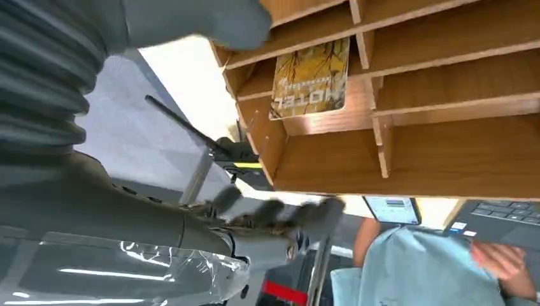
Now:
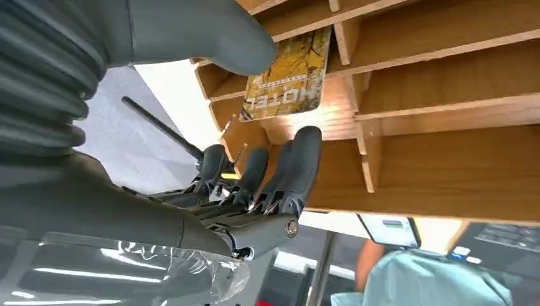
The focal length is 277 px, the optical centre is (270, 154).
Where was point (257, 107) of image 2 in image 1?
[285, 106]
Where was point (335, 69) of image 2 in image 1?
[356, 73]
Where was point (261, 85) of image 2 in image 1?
[287, 86]
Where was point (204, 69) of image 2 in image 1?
[232, 72]
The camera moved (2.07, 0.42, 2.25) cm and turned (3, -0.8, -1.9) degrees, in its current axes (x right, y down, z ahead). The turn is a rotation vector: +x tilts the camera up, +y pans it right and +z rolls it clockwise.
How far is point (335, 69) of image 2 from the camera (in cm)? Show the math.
Same point in image 1: (356, 73)
Lens distortion: small
Without the rotation = (356, 73) rotated by (-3, 0.8, 1.9) degrees = (361, 91)
Parallax in x = 361 - 335 = 26 px
Pixels from centre = 361 - 270 = 91 px
Depth = (focal length * move right - pixels from centre * move ahead) / parallax = (277 * 2.07 - 91 * 2.25) / 26 = (573.39 - 204.75) / 26 = 368.64 / 26 = 14.2 cm
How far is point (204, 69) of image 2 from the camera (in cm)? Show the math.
Same point in image 1: (232, 72)
Lens distortion: small
Without the rotation = (232, 72) rotated by (-3, 0.8, 1.9) degrees = (239, 87)
Parallax in x = 239 - 204 = 35 px
Pixels from centre = 239 - 270 = -31 px
Depth = (focal length * move right - pixels from centre * move ahead) / parallax = (277 * 2.07 - (-31) * 2.25) / 35 = (573.39 - (-69.75)) / 35 = 643.14 / 35 = 18.4 cm
